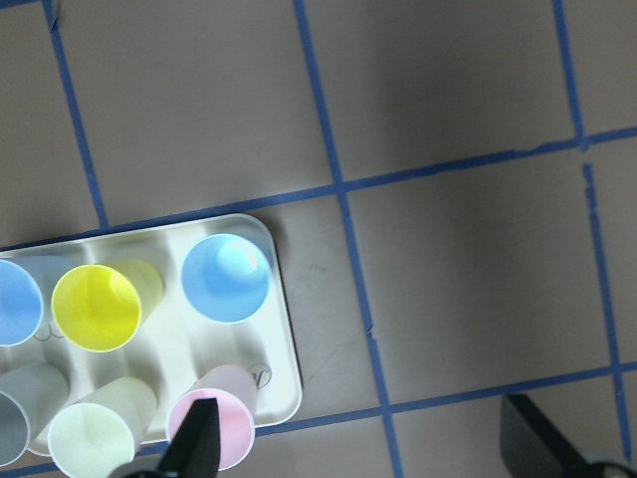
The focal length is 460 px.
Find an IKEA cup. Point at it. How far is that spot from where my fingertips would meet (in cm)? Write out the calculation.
Where the fingertips would meet: pixel (357, 406), depth ≈ 16.0 cm
IKEA cup: pixel (103, 301), depth ≈ 41.5 cm
Ahead = object depth - fingertip depth = 41.5 - 16.0 = 25.5 cm
Right of the fingertips ≈ -20.9 cm
Down from the fingertips ≈ -0.3 cm
Distance = √(ahead² + right² + down²) = √(25.5² + (-20.9)² + (-0.3)²) = 33.0 cm
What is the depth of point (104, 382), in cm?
48.1
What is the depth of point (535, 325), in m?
0.473
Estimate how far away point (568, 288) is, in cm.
46.8
